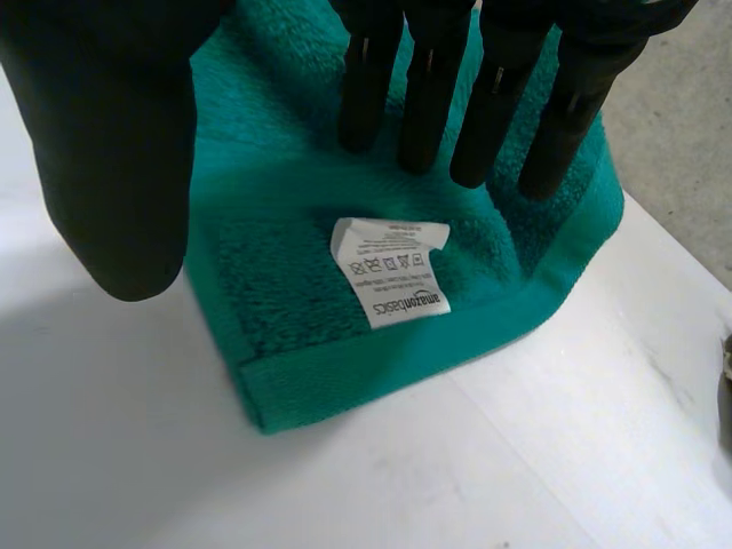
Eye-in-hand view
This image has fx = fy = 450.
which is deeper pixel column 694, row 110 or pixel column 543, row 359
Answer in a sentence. When pixel column 694, row 110 and pixel column 543, row 359 are compared by camera distance, the farther is pixel column 694, row 110.
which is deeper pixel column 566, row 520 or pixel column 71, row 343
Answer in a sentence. When pixel column 566, row 520 and pixel column 71, row 343 are compared by camera distance, the farther is pixel column 566, row 520.
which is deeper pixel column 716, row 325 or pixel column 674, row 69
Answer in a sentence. When pixel column 716, row 325 and pixel column 674, row 69 are compared by camera distance, the farther is pixel column 674, row 69.
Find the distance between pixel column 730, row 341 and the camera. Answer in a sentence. Pixel column 730, row 341 appears at a camera distance of 37.6 centimetres.
